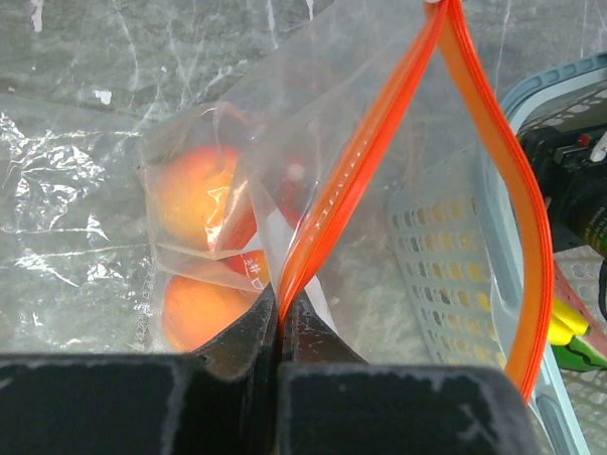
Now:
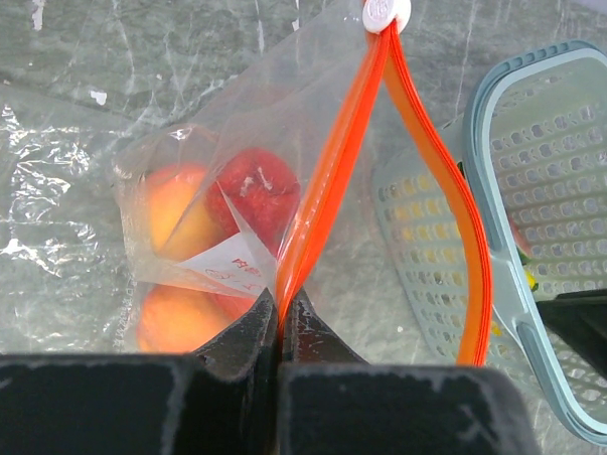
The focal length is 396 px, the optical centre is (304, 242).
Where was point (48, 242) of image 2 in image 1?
[61, 249]
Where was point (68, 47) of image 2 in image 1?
[70, 47]
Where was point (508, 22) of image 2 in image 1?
out of view
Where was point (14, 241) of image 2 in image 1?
[27, 250]
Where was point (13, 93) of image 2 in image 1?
[17, 100]
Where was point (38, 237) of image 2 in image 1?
[51, 245]
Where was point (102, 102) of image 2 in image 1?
[107, 101]
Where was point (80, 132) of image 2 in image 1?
[86, 135]
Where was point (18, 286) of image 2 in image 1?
[37, 294]
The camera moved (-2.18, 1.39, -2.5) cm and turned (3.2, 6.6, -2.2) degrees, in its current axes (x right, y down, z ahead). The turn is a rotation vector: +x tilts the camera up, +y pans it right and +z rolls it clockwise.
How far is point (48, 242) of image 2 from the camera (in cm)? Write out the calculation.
Match in image 1: (61, 249)
Lens distortion: small
Corrected for the turn = (61, 249) rotated by (-3.2, -6.6, 2.2) degrees = (-8, 262)
Parallax in x = -8 - 48 = -56 px
Pixels from centre = -8 - 304 = -312 px
Depth = (focal length · move right - pixels from centre · move ahead) / parallax = (396 · (-2.18) - (-312) · (-2.5)) / (-56) = (-863.28 - 780) / (-56) = -1643.28 / (-56) = 29.3 cm
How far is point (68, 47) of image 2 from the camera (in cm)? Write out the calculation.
Match in image 1: (70, 47)
Lens distortion: small
Corrected for the turn = (70, 47) rotated by (-3.2, -6.6, 2.2) degrees = (19, 50)
Parallax in x = 19 - 68 = -49 px
Pixels from centre = 19 - 304 = -285 px
Depth = (focal length · move right - pixels from centre · move ahead) / parallax = (396 · (-2.18) - (-285) · (-2.5)) / (-49) = (-863.28 - 712.5) / (-49) = -1575.78 / (-49) = 32.2 cm
